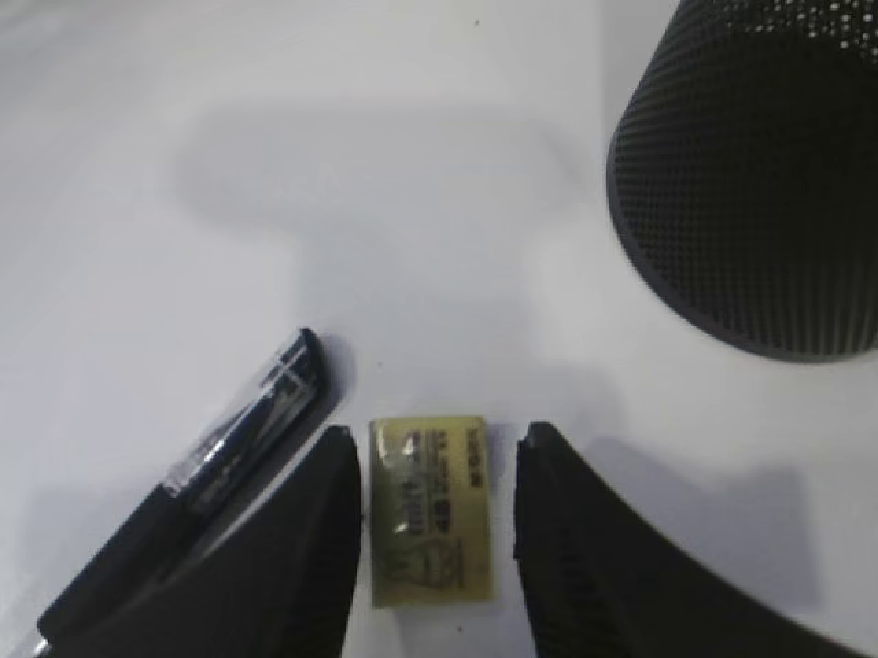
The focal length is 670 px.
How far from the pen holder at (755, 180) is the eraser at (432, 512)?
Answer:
They're about 7.7 centimetres apart.
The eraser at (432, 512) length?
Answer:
Around 3.2 centimetres, longest side.
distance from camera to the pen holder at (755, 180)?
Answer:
The camera is 10.5 centimetres from the pen holder at (755, 180).
